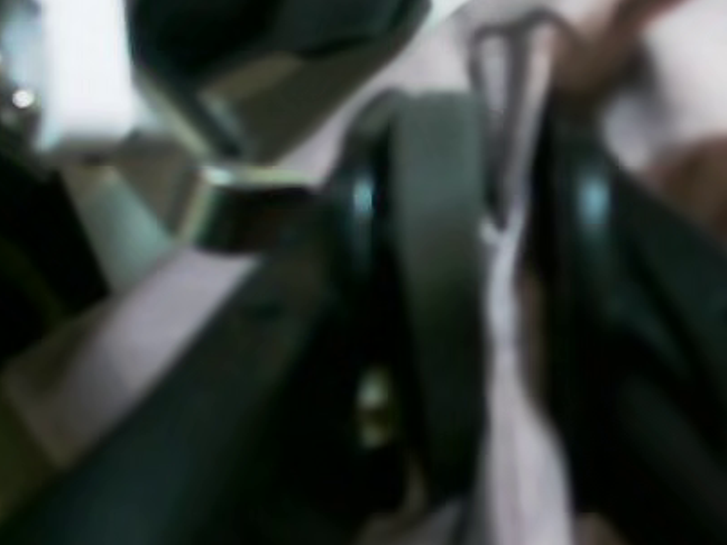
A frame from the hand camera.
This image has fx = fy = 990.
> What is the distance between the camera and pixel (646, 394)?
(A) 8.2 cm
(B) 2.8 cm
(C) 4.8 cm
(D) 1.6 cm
A
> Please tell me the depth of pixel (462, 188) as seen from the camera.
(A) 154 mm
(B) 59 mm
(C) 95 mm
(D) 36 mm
C
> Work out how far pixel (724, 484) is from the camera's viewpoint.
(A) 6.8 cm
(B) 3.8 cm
A
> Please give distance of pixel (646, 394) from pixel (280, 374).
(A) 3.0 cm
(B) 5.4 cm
A
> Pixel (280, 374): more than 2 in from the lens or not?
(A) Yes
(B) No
A
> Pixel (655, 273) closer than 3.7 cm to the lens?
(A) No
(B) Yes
A
